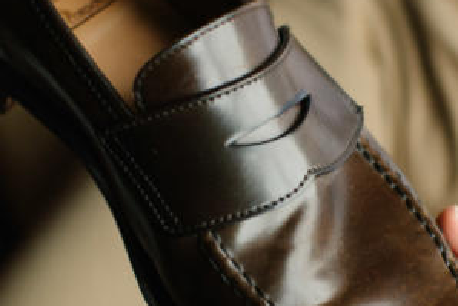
[request] Determine the physical width of the penny strap. Roughly is fine.
[reply] My estimate is 2in.
[request] Estimate the distance between the camera and the penny strap. Roughly is fine.
[reply] It's roughly 19in from the lens.
